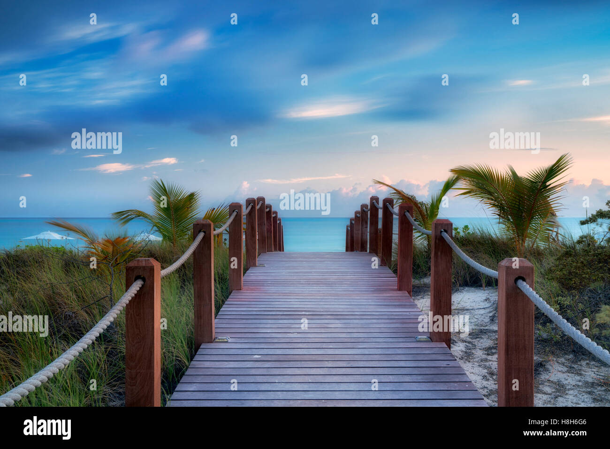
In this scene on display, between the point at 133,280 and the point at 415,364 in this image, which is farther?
the point at 415,364

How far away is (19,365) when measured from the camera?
4152 millimetres

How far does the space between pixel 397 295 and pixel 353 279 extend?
120cm

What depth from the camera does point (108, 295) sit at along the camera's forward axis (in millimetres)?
5211

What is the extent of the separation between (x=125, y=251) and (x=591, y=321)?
21.3ft

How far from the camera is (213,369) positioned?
359 centimetres

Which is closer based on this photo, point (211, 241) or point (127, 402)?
point (127, 402)

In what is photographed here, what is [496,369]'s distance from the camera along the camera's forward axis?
185 inches

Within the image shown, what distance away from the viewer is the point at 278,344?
412 cm

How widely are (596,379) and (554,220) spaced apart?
4.64m

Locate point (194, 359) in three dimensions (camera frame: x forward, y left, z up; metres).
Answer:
(3.76, 1.05, -1.29)

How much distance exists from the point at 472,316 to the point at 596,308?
1.62 meters

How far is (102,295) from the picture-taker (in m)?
5.54

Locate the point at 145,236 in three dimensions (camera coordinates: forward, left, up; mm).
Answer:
(7199, 2907, -223)

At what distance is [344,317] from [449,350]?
1380mm

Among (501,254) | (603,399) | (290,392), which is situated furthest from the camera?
(501,254)

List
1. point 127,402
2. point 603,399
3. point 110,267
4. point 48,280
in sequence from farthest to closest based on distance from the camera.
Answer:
point 48,280 > point 110,267 > point 603,399 > point 127,402

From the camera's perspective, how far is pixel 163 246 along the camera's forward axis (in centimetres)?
1009

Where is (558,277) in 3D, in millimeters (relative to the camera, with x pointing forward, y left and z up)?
(5246, -3367, -699)

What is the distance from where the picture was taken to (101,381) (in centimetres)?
373

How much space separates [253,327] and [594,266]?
4.42 m

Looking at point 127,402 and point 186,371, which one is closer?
point 127,402

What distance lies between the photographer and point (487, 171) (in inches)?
330
